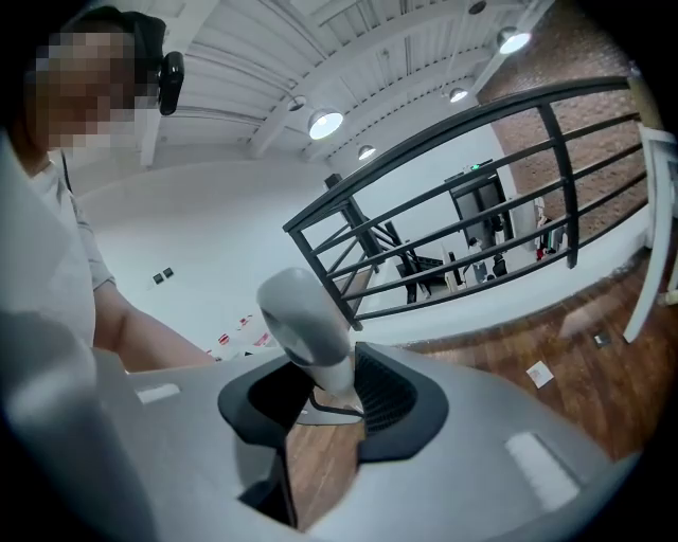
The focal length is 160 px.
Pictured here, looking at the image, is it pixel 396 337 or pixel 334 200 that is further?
pixel 396 337

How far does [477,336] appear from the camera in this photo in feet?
2.12

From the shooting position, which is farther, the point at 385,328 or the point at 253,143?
the point at 253,143

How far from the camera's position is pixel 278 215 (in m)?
2.61

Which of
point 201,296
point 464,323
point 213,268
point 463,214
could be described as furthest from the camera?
point 463,214

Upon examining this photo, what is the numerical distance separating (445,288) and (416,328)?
3.74 meters

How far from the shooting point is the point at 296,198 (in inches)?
123.03

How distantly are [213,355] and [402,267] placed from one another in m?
3.63

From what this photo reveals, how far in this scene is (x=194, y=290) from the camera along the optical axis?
4.415ft

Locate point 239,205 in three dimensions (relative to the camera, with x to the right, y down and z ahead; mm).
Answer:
(-1407, -862, 2067)

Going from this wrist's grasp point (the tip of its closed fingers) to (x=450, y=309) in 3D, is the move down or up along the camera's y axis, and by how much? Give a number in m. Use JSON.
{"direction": "down", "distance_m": 0.213}

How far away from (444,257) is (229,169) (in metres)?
4.78

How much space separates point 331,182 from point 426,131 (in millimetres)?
1415

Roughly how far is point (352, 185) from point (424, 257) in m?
4.93

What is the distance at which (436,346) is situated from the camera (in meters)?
0.76

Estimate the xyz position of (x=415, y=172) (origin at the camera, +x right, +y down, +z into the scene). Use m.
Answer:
(2.538, -2.955, 4.378)

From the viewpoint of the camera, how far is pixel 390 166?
1.882 ft

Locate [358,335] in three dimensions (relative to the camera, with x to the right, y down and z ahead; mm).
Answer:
(163, 511, 1097)

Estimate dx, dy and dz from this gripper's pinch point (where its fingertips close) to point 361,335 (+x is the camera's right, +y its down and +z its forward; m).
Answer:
(0.190, 0.451, 0.975)

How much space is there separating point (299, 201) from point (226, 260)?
2.02 metres

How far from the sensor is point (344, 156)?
474.6 cm

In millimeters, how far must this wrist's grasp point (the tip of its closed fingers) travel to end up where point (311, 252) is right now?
872

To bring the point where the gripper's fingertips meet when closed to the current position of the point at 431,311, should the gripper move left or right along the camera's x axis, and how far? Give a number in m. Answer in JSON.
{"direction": "right", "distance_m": 0.602}

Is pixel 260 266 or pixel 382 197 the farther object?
pixel 382 197

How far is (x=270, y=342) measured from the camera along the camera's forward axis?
1.61 meters

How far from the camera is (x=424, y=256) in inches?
187.35

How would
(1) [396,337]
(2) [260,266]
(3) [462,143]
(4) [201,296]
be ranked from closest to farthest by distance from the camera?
(1) [396,337] < (4) [201,296] < (2) [260,266] < (3) [462,143]
